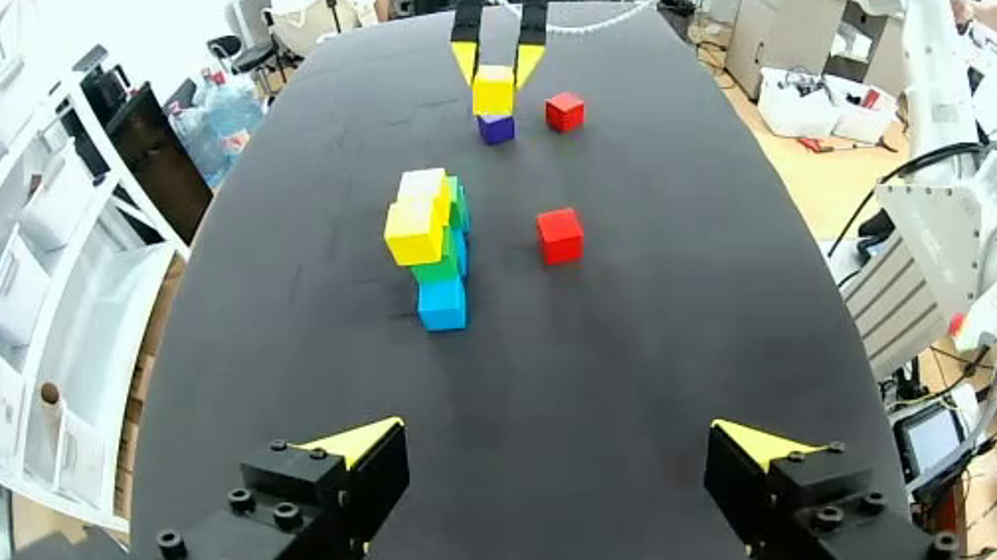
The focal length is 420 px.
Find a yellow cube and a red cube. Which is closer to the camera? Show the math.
Yellow cube: pixel (493, 82), depth ≈ 28.8 cm
Red cube: pixel (560, 230), depth ≈ 32.6 cm
Compare the depths: 28.8 < 32.6
Answer: yellow cube
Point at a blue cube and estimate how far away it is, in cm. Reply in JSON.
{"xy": [442, 299], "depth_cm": 28.7}
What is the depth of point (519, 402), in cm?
27.9
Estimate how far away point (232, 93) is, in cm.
141.1
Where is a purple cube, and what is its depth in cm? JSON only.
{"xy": [493, 127], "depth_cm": 41.4}
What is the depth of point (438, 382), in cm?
28.7
